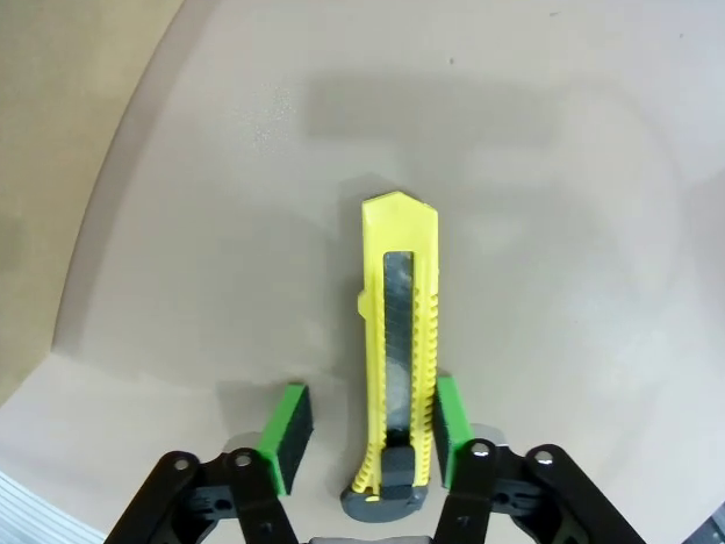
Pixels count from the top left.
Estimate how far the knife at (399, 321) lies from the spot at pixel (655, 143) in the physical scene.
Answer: 0.115 m
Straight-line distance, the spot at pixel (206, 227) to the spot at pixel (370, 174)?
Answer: 0.054 m
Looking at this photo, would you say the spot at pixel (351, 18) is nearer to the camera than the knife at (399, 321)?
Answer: yep
